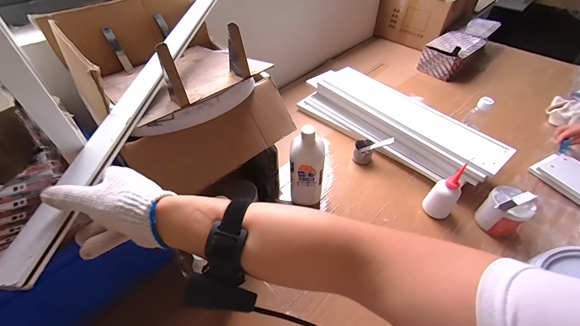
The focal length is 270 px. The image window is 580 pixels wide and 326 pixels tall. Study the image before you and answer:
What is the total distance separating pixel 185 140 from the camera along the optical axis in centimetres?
50.2

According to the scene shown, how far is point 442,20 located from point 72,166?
1.675 m

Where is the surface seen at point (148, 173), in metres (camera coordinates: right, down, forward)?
(-0.246, 0.018, 0.467)

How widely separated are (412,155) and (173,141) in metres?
0.637

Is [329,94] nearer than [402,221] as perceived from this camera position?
No

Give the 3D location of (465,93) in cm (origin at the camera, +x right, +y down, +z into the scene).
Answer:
(75.9, -30.2, 116.4)

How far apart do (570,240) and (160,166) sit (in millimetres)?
930

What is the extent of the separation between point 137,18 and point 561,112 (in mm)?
1414

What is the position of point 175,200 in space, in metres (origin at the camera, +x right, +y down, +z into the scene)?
(-0.114, 0.037, 0.270)

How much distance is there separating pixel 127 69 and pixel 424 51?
4.114 feet

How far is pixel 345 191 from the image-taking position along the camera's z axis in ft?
2.372

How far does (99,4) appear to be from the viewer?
1.885 feet

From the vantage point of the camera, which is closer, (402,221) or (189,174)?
(189,174)

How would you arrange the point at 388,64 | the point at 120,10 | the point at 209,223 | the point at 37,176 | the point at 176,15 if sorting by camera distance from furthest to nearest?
the point at 388,64, the point at 176,15, the point at 120,10, the point at 37,176, the point at 209,223

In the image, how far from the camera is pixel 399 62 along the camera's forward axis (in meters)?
1.352

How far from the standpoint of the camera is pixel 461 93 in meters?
1.175

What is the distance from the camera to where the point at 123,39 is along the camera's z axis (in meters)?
0.611

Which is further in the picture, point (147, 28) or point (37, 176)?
point (147, 28)

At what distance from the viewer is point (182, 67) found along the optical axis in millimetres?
597

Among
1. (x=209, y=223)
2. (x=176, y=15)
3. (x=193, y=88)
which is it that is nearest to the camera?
(x=209, y=223)

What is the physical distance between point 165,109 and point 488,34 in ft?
5.999

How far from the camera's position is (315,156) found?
0.588m

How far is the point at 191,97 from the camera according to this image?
1.449ft
